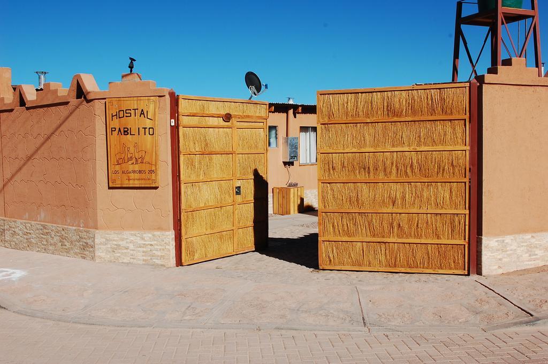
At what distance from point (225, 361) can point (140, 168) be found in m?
5.07

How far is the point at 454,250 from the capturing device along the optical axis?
8.89 m

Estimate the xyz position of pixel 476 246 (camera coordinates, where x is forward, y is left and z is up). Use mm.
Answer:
(8805, -3473, -1113)

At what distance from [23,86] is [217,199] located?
17.2 feet

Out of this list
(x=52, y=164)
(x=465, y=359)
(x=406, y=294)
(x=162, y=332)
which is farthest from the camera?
(x=52, y=164)

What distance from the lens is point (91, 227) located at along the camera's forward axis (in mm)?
10133

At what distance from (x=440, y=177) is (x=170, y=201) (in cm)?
493

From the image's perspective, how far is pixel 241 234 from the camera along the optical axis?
11133 mm

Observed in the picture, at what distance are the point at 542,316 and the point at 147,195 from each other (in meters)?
6.85

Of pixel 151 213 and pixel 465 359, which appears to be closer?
pixel 465 359

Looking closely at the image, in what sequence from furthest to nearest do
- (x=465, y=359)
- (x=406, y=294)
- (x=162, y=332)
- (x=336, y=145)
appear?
(x=336, y=145) → (x=406, y=294) → (x=162, y=332) → (x=465, y=359)

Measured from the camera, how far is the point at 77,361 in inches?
221

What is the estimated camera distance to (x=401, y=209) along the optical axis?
901 centimetres

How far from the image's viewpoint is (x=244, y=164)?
1113 cm

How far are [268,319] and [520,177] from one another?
516cm

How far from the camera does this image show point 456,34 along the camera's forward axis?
15.4 meters

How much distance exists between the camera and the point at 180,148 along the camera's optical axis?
383 inches

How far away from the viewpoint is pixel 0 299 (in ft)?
25.5

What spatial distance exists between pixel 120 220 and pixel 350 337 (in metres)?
5.46

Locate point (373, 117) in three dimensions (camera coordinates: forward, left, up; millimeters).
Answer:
(9039, -1752, 1143)

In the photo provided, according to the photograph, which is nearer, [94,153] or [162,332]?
[162,332]

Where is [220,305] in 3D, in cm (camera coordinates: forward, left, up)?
(738, 77, -178)

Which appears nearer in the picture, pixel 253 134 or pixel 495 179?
pixel 495 179
